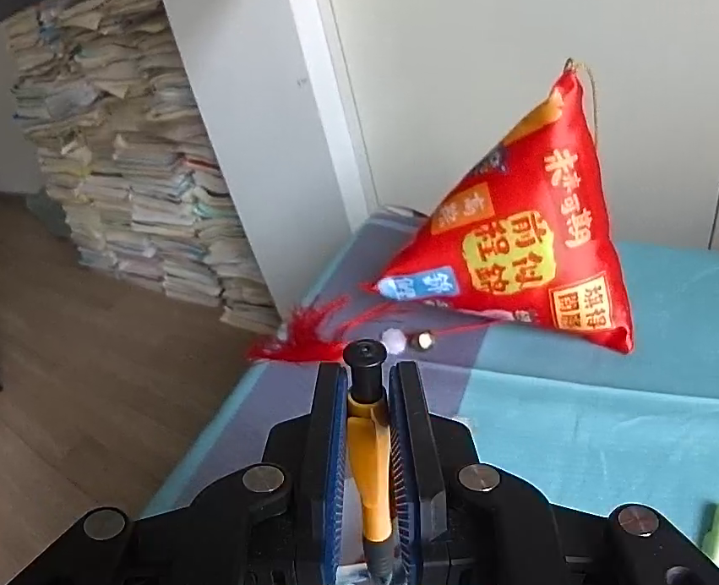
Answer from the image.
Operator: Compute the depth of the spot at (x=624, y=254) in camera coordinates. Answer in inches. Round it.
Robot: 18 in
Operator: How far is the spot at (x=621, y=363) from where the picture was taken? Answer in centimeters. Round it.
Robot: 36 cm
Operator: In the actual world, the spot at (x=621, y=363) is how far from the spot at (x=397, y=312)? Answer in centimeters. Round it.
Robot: 20 cm
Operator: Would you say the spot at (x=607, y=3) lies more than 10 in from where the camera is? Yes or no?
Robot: Yes
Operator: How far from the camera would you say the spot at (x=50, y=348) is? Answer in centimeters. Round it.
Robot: 136 cm
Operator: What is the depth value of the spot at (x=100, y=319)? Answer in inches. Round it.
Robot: 56 in
